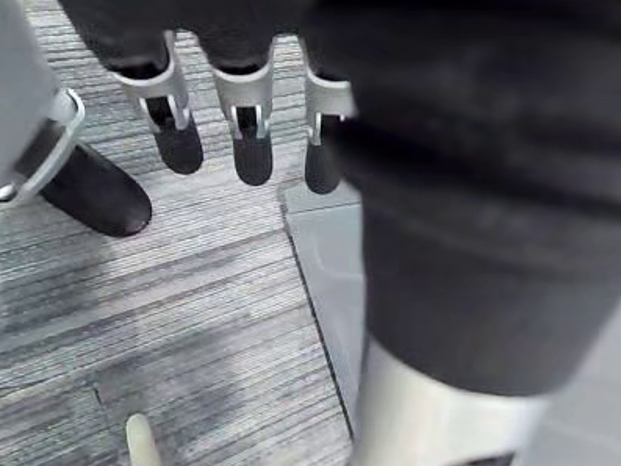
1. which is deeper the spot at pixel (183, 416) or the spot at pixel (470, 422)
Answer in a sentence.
I think the spot at pixel (183, 416).
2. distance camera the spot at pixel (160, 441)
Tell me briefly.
Close to 0.505 meters.
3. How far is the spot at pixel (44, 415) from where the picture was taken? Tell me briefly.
0.468 meters from the camera.
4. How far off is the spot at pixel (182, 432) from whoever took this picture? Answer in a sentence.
That's 0.514 meters.
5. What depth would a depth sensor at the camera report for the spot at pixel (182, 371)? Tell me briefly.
0.520 meters from the camera.
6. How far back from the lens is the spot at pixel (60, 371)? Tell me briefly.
0.476 meters.
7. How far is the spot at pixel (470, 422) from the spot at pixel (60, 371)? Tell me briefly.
~0.518 meters
